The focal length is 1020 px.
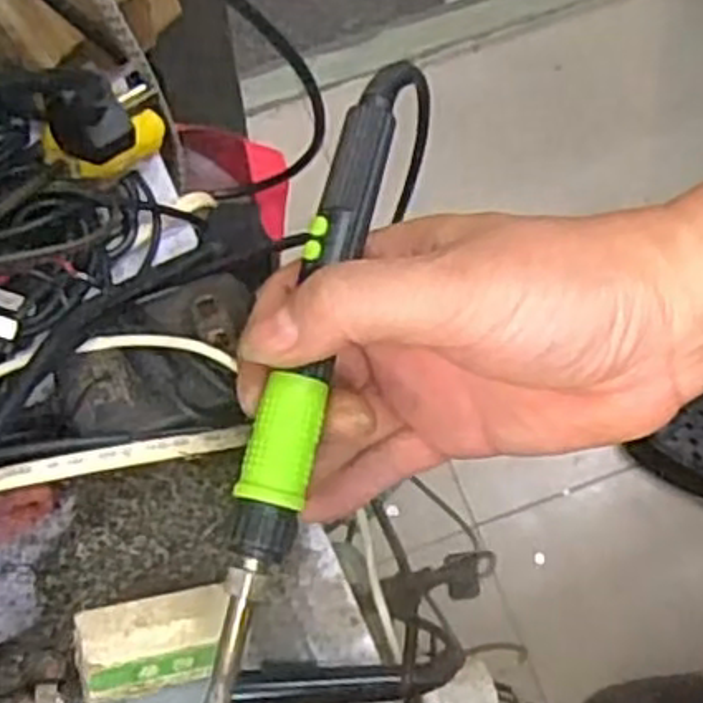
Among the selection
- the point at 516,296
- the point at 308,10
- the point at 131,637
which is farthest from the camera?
the point at 308,10

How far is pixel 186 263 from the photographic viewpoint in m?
0.397

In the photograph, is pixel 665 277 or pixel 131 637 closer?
pixel 665 277

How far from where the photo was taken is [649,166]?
1.324 meters

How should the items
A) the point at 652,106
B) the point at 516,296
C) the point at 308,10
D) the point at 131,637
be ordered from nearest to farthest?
1. the point at 516,296
2. the point at 131,637
3. the point at 652,106
4. the point at 308,10

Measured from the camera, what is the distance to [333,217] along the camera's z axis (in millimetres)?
322

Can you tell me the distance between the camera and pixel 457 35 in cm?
136.3

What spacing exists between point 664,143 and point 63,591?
45.60 inches

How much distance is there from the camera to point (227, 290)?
0.375 metres

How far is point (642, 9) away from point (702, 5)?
0.080m

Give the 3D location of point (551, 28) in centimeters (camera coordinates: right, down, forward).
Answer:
(26.7, -43.0, 137.6)

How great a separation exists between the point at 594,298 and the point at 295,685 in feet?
0.571

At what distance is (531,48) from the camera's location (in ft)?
4.494

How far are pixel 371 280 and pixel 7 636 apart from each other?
8.21 inches

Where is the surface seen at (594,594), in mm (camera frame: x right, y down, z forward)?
(273, 274, 1150)

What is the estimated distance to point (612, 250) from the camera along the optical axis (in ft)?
0.970

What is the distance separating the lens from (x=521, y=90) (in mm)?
1359

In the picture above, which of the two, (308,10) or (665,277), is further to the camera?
(308,10)

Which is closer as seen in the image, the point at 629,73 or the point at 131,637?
the point at 131,637

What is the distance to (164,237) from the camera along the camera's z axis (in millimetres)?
421

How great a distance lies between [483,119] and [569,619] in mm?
638

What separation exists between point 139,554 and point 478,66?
1.120m

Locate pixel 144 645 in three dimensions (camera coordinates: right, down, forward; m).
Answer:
(-0.068, 0.096, 0.328)
